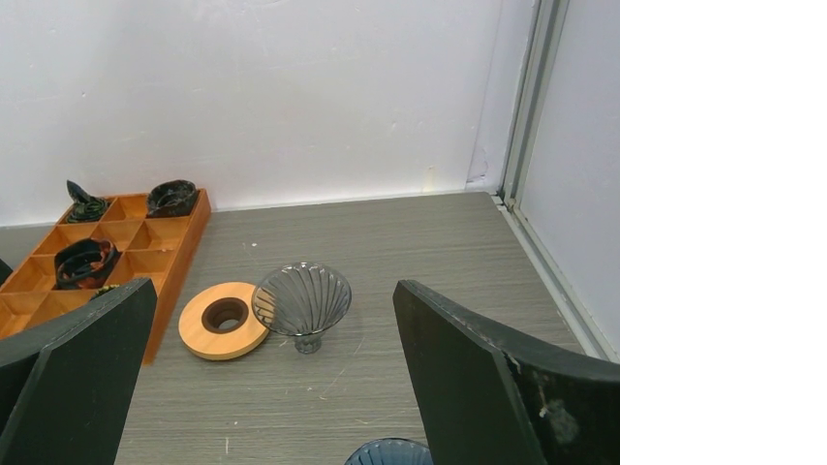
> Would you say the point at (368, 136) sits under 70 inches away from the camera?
Yep
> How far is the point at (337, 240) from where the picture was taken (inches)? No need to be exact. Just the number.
26
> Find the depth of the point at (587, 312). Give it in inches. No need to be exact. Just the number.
21
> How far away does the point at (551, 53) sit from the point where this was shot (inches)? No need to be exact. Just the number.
24
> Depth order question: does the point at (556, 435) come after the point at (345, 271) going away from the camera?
Nope
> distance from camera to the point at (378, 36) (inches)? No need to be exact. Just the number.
25
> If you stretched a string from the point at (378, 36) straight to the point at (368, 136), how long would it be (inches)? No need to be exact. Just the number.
6
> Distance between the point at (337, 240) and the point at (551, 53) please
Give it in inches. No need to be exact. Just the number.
16
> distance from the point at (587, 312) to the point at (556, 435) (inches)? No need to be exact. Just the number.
23
